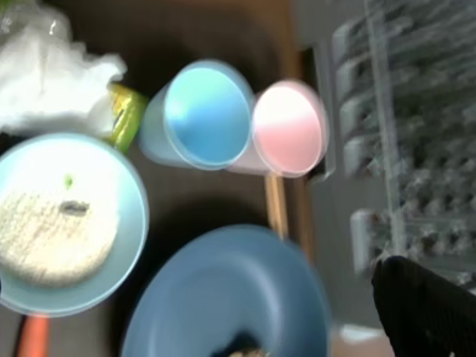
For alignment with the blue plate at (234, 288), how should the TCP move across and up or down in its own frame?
It's 42 millimetres to the right and 224 millimetres down.

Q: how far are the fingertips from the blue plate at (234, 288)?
Something like 306 millimetres.

